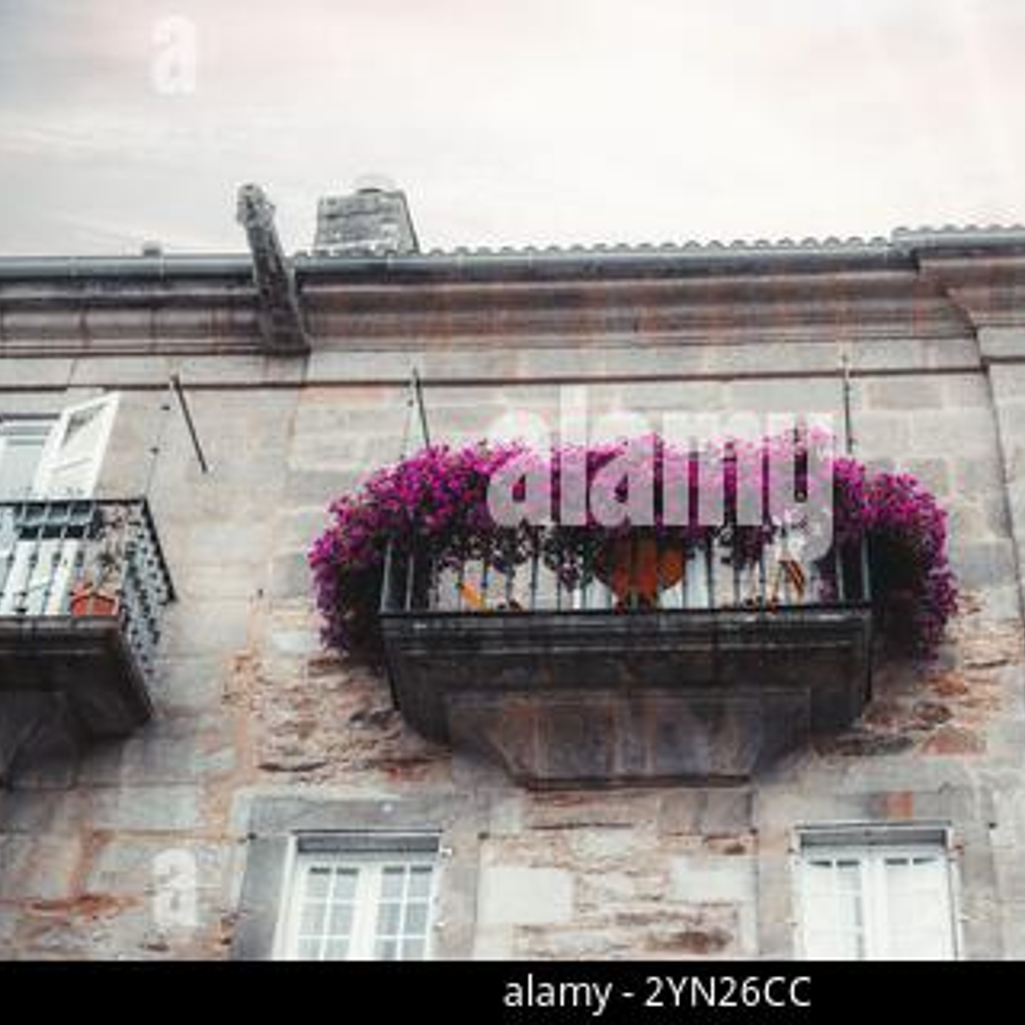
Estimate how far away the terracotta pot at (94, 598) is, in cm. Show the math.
Endpoints: (70, 600), (118, 600)
True size ≈ 24.2 cm
Apparent size = 118 - 70 = 48 px
Focal length ≈ 1960 px
Distance from the camera = focal length · true size / apparent size = 1960 · 24.2 / 48 = 988.2 cm
